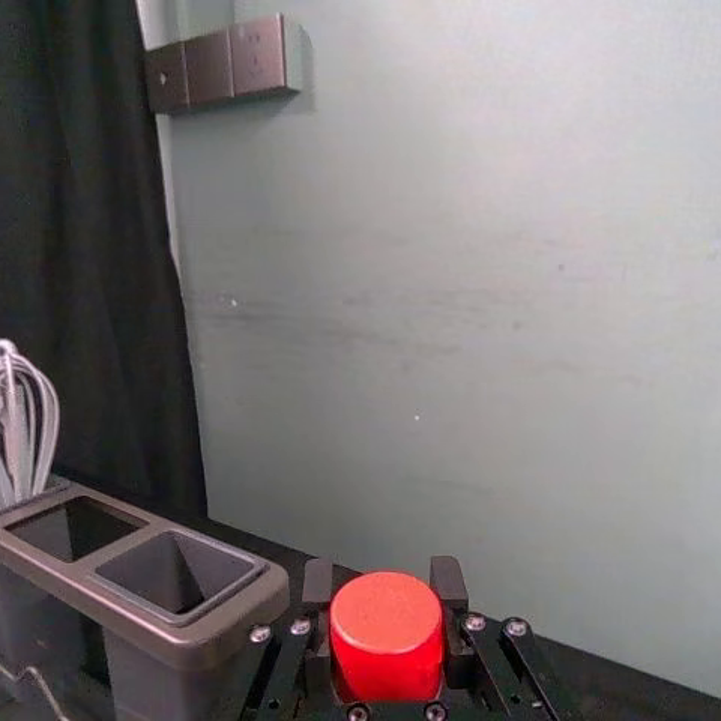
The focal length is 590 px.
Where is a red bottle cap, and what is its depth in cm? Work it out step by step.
Location: (388, 637)
Opposite edges: (329, 636), (445, 636)
Size in pixels = 445 − 329 = 116 px
True size ≈ 2.5 cm
Distance from the camera = focal length × true size ÷ size in pixels = 590 × 2.5 ÷ 116 = 12.7 cm
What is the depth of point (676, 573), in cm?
66.7
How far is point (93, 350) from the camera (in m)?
0.898
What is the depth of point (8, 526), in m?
0.299
